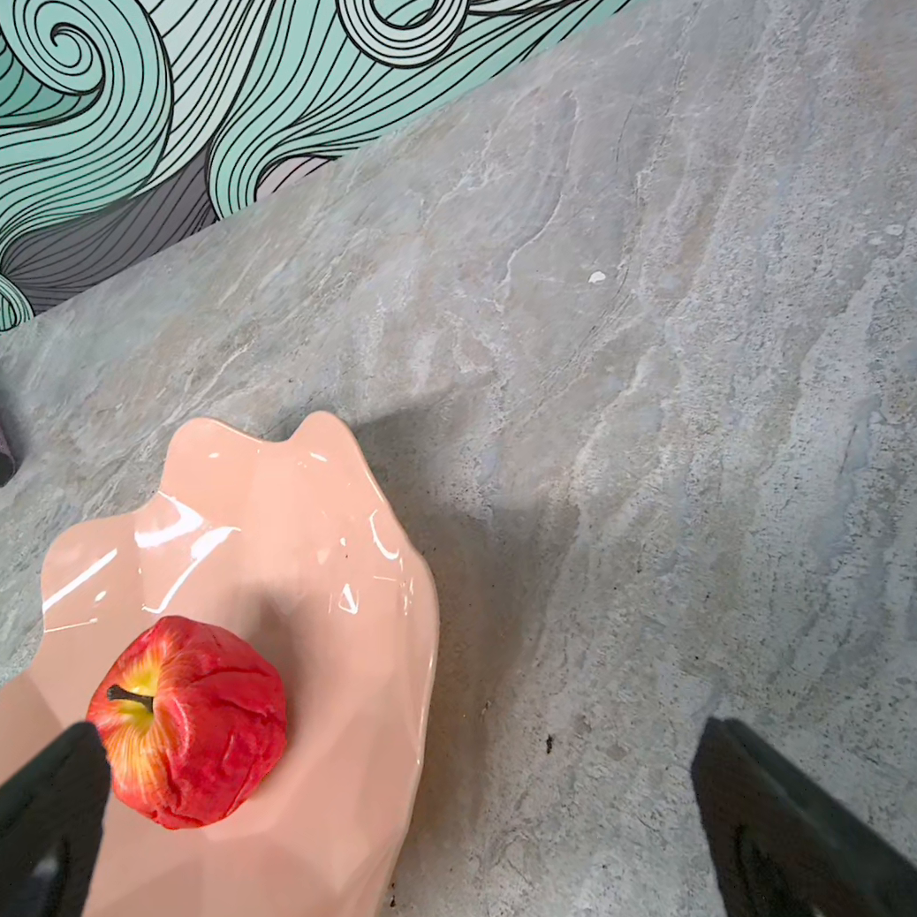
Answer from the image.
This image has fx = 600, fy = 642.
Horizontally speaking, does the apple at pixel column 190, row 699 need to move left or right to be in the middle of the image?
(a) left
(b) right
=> b
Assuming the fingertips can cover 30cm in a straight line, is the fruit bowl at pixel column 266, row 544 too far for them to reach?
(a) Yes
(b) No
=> b
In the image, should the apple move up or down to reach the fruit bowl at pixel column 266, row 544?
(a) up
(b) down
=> a
